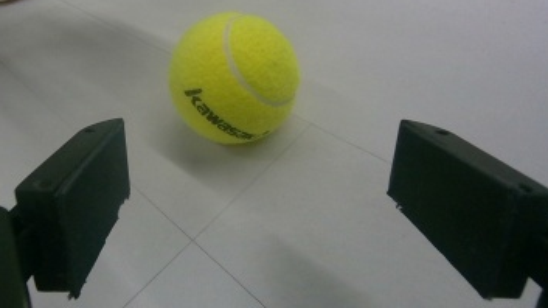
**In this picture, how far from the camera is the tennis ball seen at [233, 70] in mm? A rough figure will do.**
146 mm.

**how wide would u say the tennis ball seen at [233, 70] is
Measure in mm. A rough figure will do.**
61 mm.

